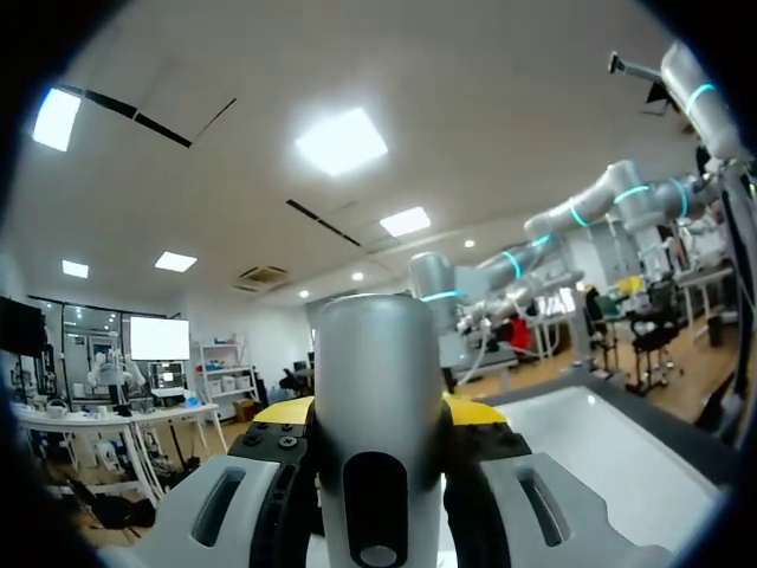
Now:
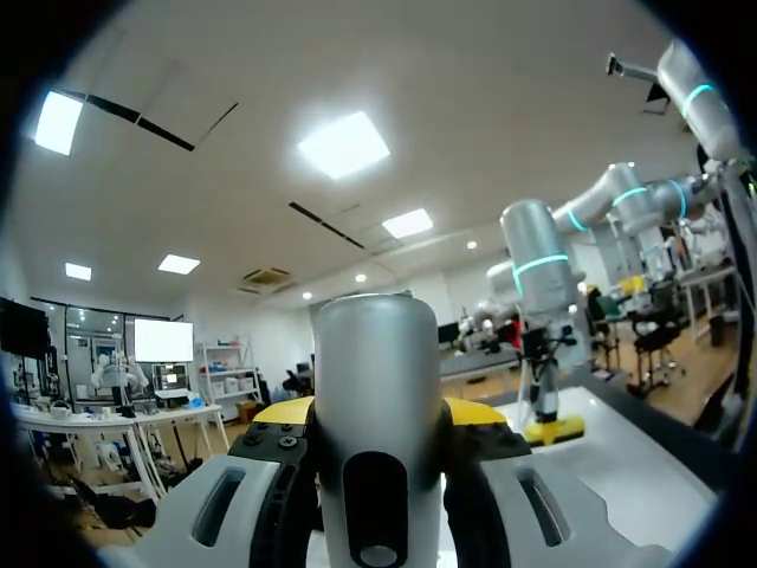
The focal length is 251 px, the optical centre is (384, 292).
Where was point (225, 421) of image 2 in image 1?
[222, 420]
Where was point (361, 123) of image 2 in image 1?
[359, 120]
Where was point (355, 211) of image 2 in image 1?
[352, 208]
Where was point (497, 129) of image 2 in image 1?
[496, 128]
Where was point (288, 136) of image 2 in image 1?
[285, 133]
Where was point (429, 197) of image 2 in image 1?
[427, 195]
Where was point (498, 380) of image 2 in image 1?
[496, 379]
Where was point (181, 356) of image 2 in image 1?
[178, 355]
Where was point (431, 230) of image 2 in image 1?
[428, 228]
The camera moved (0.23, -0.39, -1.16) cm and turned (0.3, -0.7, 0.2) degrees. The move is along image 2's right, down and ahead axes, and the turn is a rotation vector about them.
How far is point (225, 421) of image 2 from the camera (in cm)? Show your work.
Same point in image 1: (222, 420)
Lens distortion: too large to triangulate
Depth by eye ≈ 335.0 cm
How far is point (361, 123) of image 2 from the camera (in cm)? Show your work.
Same point in image 1: (359, 120)
Lens distortion: too large to triangulate
Depth by eye ≈ 156.4 cm
